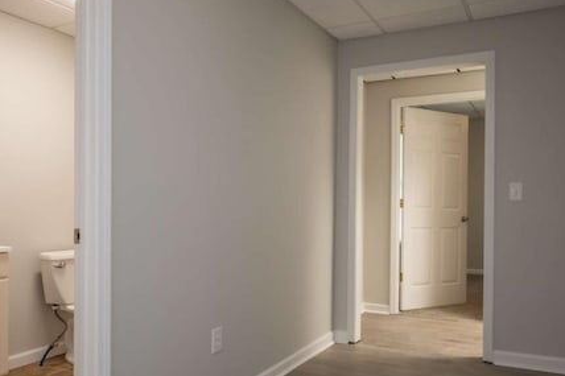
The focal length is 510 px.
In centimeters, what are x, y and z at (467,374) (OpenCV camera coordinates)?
(118, 119, 316)

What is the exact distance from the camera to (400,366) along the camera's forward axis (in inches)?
130

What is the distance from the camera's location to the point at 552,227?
3259 mm

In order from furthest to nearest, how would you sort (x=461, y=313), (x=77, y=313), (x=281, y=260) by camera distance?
(x=461, y=313) → (x=281, y=260) → (x=77, y=313)

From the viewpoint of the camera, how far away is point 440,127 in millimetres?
5319

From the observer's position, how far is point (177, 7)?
7.54ft

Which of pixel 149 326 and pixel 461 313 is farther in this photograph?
pixel 461 313

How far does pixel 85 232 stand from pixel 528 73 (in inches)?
116

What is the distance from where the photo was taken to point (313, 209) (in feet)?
11.8

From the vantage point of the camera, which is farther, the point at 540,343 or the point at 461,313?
the point at 461,313

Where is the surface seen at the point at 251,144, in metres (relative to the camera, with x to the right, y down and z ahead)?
(-0.17, -0.24, 2.86)

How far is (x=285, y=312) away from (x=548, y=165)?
1.97 meters

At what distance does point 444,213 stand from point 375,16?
257 cm

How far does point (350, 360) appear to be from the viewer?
11.3ft

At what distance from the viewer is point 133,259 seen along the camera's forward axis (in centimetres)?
205

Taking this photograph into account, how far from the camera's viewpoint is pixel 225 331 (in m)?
2.61

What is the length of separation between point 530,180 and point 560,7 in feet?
3.72

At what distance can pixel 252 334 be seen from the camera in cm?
285

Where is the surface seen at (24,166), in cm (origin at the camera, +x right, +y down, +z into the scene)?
(-174, -14, 345)

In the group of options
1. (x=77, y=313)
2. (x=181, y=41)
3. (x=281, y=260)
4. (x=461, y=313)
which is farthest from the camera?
(x=461, y=313)

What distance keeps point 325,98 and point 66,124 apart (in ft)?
6.24

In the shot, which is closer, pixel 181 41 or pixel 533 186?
pixel 181 41

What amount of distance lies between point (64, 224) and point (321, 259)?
1895 millimetres
